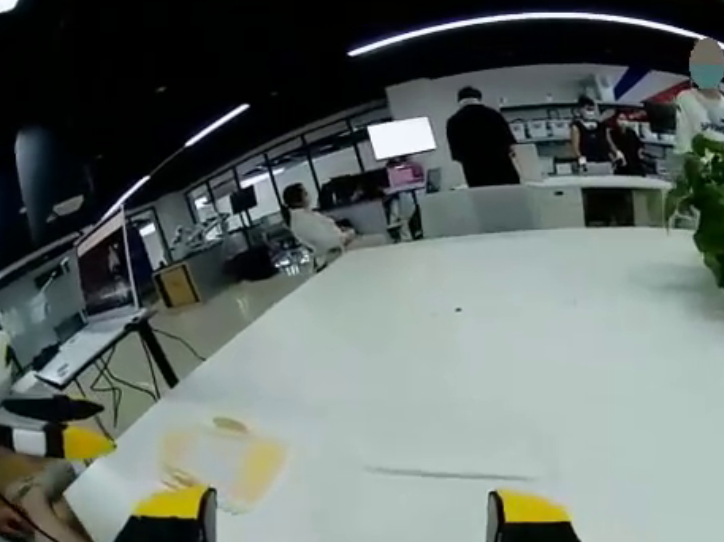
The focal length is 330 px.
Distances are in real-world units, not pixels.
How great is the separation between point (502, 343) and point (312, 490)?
31.4 centimetres

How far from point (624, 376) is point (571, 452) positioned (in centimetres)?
13.7

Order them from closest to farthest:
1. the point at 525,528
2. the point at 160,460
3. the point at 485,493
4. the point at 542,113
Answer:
the point at 525,528
the point at 485,493
the point at 160,460
the point at 542,113

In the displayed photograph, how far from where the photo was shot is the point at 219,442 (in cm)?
36.6

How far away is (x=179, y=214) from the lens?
16.421ft

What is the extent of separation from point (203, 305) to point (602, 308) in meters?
4.00

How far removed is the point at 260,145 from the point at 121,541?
5.61 m

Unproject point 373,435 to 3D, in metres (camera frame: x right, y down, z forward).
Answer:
(0.013, 0.175, 0.328)

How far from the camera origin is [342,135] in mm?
4856

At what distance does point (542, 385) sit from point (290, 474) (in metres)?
0.30

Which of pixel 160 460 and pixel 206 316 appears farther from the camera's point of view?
pixel 206 316

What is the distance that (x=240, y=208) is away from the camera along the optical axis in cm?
427.4

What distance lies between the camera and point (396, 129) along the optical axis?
2864 millimetres

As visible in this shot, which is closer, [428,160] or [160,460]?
[160,460]

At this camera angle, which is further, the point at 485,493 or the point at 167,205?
the point at 167,205

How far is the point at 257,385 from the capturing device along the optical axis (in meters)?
0.48

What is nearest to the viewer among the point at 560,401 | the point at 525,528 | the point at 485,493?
the point at 525,528

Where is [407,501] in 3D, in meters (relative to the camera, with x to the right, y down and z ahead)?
(0.042, 0.195, 0.235)

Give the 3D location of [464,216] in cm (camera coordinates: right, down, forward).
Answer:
(34.9, -19.4, 109.6)

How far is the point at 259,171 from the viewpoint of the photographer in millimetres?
5111

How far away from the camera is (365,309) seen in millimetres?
659

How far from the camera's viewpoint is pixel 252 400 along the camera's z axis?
1.470 feet

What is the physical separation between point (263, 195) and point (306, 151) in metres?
0.99
